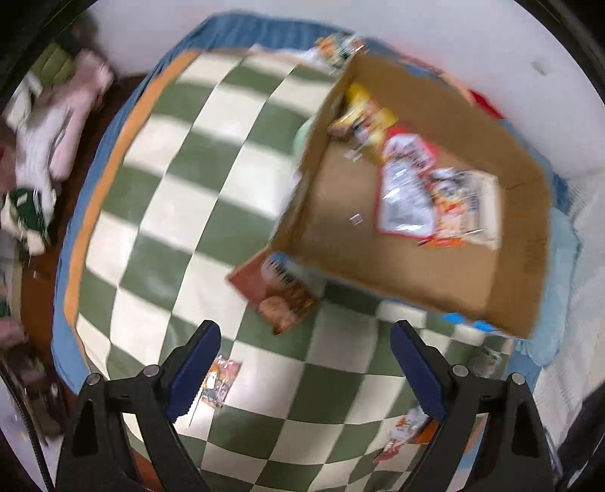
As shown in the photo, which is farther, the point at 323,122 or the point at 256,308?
the point at 256,308

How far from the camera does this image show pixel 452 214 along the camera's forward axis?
0.818 ft

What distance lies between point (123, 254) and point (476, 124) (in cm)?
46.3

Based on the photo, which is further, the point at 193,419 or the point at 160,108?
the point at 160,108

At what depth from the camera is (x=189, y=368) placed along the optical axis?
73mm

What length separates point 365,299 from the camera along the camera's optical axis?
0.270 metres

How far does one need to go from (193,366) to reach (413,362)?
89 mm

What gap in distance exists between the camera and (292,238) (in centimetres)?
26.4

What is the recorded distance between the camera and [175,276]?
227mm

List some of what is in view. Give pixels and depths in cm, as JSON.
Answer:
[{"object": "brown biscuit packet", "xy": [281, 298], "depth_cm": 24.5}, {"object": "green-and-white checked blanket", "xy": [197, 211], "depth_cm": 24.3}, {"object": "open brown cardboard box", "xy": [446, 273], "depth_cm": 27.5}]

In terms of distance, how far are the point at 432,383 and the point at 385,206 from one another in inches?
8.96

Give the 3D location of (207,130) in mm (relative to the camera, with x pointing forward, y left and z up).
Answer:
(244, 123, 160)

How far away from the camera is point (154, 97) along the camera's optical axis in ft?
0.731

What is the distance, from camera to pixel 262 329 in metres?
0.233

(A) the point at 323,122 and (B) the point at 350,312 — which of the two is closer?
(A) the point at 323,122

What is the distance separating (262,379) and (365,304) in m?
0.146

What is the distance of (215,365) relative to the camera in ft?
0.693

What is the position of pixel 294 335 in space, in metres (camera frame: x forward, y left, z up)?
(0.238, 0.011, -0.084)
